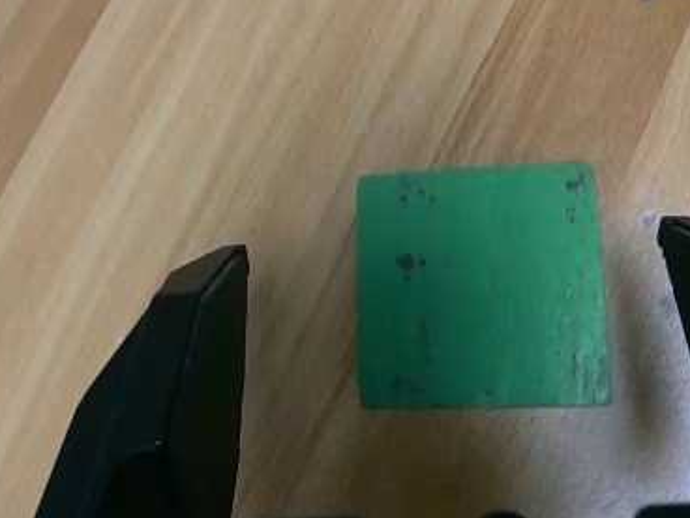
Question: Checking: how far is the green block at (480, 261) from my camera right now? Answer in cm.
Answer: Around 12.6 cm

Question: I need the width of the green block at (480, 261). Answer in cm.
Answer: Around 4.1 cm

